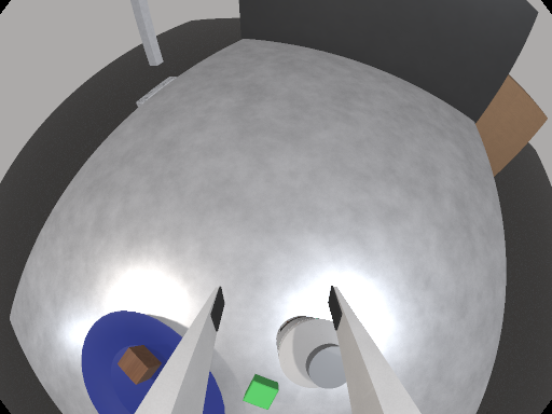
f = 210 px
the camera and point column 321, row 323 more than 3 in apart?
Yes
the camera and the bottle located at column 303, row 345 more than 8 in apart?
No
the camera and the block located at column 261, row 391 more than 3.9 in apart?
Yes
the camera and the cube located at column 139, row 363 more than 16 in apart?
No
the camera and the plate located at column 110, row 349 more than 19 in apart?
No
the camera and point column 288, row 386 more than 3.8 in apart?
Yes
